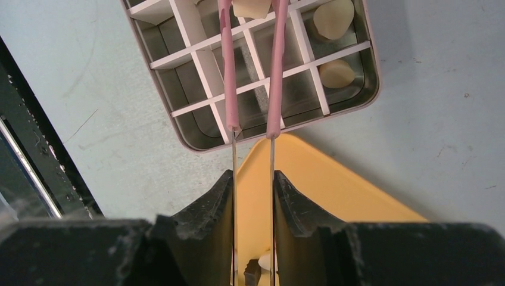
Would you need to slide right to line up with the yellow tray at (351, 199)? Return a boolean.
True

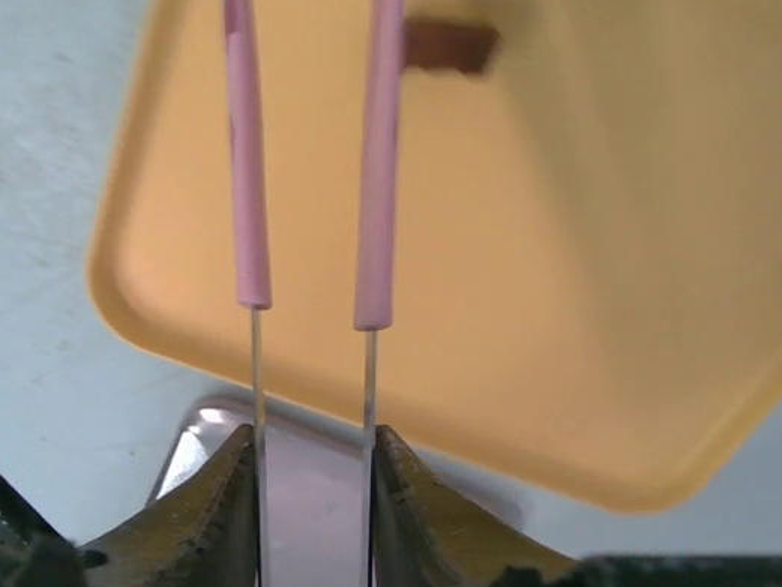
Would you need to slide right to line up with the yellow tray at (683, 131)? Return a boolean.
True

